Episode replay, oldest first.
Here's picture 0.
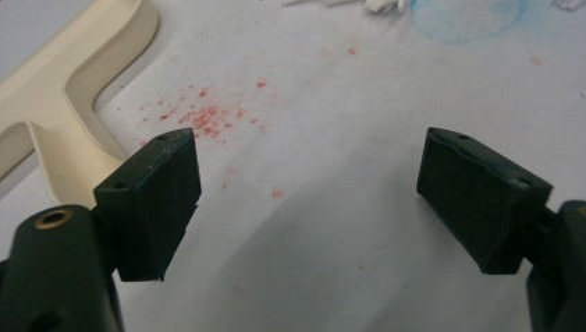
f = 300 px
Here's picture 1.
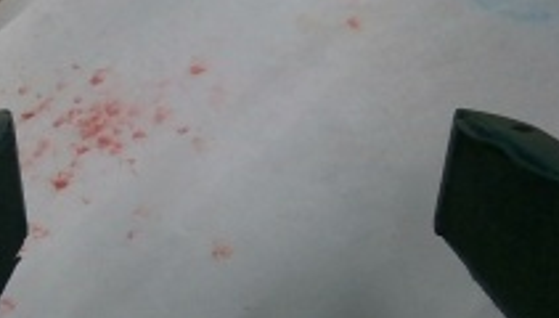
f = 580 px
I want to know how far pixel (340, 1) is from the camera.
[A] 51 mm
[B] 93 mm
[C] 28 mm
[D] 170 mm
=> D
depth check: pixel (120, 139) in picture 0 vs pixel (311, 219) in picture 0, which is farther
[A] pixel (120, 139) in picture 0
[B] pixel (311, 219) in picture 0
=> A
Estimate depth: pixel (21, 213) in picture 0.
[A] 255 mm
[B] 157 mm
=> B
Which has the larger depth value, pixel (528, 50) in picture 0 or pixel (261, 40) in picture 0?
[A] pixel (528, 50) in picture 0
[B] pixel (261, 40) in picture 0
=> B
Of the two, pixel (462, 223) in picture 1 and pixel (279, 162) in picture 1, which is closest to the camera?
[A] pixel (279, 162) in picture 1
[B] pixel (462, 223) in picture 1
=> B
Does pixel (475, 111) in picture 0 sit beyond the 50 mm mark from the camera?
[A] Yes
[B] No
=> A
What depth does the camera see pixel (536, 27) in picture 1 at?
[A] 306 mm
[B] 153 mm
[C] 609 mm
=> B
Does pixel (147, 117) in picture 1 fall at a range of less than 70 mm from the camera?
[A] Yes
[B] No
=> B
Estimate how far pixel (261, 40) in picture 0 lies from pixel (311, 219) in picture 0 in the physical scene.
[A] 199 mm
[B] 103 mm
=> B
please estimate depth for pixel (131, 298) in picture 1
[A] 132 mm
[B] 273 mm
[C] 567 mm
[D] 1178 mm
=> A
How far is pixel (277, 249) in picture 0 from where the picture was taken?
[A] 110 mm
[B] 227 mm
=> A
